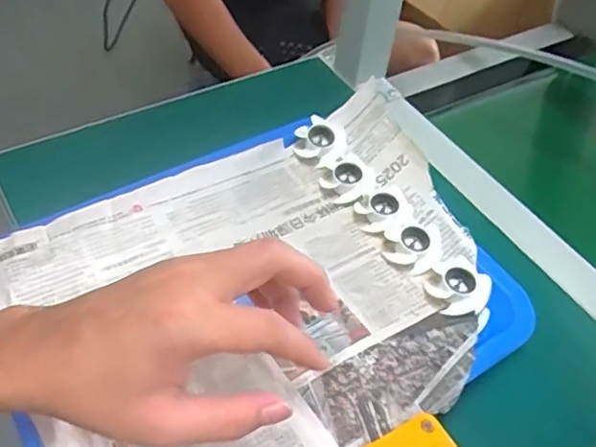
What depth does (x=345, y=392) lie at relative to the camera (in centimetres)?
38.0

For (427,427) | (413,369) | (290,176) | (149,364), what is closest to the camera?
(149,364)

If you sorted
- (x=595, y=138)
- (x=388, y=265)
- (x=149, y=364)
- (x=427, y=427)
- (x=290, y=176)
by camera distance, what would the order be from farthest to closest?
(x=595, y=138)
(x=290, y=176)
(x=388, y=265)
(x=427, y=427)
(x=149, y=364)

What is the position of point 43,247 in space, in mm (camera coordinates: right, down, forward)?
(-179, 17, 430)

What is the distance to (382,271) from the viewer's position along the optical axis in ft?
1.495

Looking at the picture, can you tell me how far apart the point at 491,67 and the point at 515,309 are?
463mm

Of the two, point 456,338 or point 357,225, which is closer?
point 456,338

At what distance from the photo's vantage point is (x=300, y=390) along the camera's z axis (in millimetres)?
380

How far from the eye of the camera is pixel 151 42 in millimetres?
1349

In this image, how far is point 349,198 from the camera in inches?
19.51

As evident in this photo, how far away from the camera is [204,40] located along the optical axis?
4.230 feet

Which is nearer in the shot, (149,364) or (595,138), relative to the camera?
(149,364)

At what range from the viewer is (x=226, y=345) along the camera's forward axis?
0.906 ft

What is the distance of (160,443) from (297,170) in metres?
0.293

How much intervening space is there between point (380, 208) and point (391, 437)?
19.2 centimetres

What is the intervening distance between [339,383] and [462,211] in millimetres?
185

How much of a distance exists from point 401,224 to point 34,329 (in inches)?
11.07

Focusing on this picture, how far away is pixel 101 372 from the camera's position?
10.50 inches

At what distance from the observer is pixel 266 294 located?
0.325 metres

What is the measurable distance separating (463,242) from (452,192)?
0.049 m

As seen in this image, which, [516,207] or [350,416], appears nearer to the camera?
[350,416]

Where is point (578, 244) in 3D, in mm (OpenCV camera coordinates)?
(473, 35, 1030)

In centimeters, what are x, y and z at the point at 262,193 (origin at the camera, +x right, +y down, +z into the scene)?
(-2.9, -2.5, 49.6)
